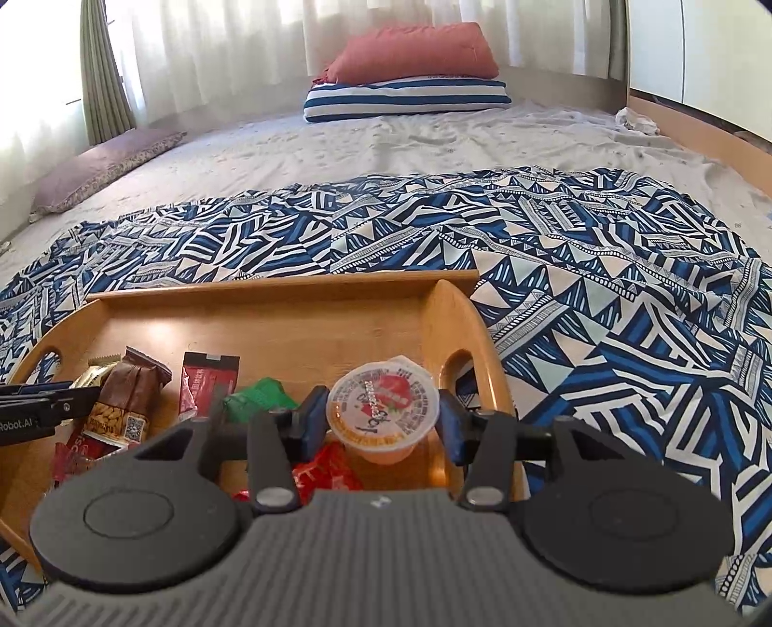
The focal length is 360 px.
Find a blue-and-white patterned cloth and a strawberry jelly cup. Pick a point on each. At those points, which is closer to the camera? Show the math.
Blue-and-white patterned cloth: pixel (623, 306), depth ≈ 22.8 cm
Strawberry jelly cup: pixel (384, 405), depth ≈ 13.2 cm
Depths: 13.2 < 22.8
Closer to the camera: strawberry jelly cup
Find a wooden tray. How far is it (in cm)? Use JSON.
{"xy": [301, 332], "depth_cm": 24.1}
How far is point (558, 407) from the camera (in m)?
0.178
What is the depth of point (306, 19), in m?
1.048
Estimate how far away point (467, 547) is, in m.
0.044
